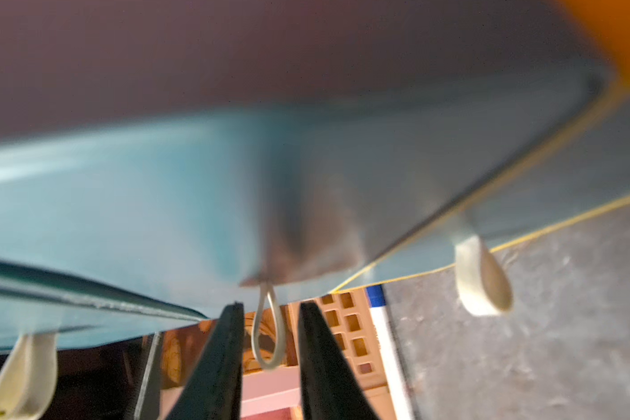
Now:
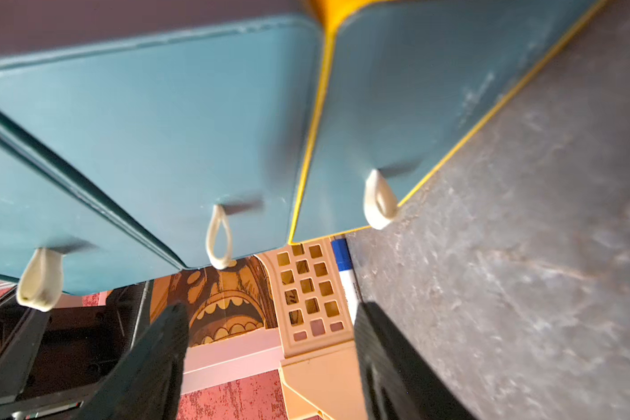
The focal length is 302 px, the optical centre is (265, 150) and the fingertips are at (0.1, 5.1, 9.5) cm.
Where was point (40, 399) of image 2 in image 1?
out of view
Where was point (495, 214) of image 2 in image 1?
out of view
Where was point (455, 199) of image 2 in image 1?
[573, 272]
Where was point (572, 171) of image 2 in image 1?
out of view
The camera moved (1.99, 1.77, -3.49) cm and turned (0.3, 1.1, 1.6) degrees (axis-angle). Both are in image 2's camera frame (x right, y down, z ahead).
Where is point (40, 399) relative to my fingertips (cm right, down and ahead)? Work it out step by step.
Same point in image 1: out of view, so can't triangulate
Estimated depth ≈ 19.0 cm
Right of the camera ≈ -14.2 cm
Down from the camera ≈ 14.7 cm
From the fingertips = (right, down, depth) - fingertips = (-14.2, 14.7, 19.0) - (0.1, 5.1, 9.5) = (-14.3, 9.6, 9.5) cm
Between the fingers? no
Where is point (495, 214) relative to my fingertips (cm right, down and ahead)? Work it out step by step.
Same point in image 1: out of view, so can't triangulate
Estimated depth ≈ 12.6 cm
Right of the camera ≈ 9.7 cm
Down from the camera ≈ 2.5 cm
From the fingertips = (right, down, depth) - fingertips = (9.7, 2.5, 12.6) - (0.1, 5.1, 9.5) = (9.6, -2.6, 3.1) cm
Between the fingers? no
